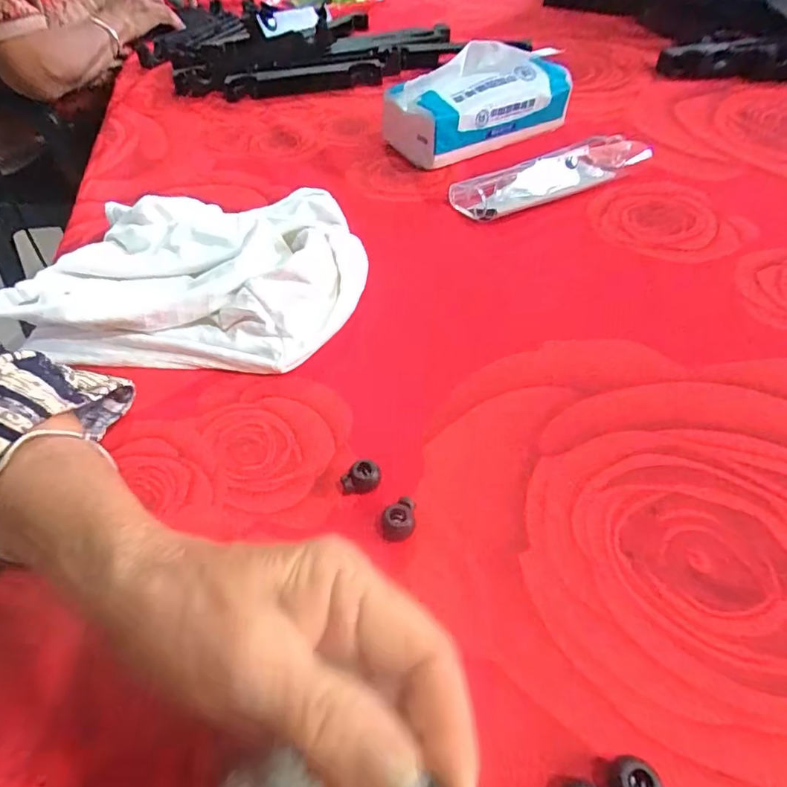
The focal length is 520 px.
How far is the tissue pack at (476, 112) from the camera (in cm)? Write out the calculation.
Endpoints: (382, 134), (568, 70)
Actual size ≈ 18.9 cm
Size in pixels = √((568 − 382)² + (134 − 70)²) = 197 px
Distance from the camera = focal length × actual size ÷ size in pixels = 520 × 18.9 ÷ 197 = 49.9 cm
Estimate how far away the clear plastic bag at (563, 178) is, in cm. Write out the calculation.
Endpoints: (454, 209), (647, 144)
Actual size ≈ 17.0 cm
Size in pixels = √((647 − 454)² + (209 − 144)²) = 204 px
Distance from the camera = focal length × actual size ÷ size in pixels = 520 × 17.0 ÷ 204 = 43.3 cm
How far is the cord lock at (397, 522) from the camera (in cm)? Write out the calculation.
Endpoints: (400, 497), (400, 542)
Actual size ≈ 2.0 cm
Size in pixels = 542 − 497 = 45 px
Distance from the camera = focal length × actual size ÷ size in pixels = 520 × 2.0 ÷ 45 = 23.1 cm
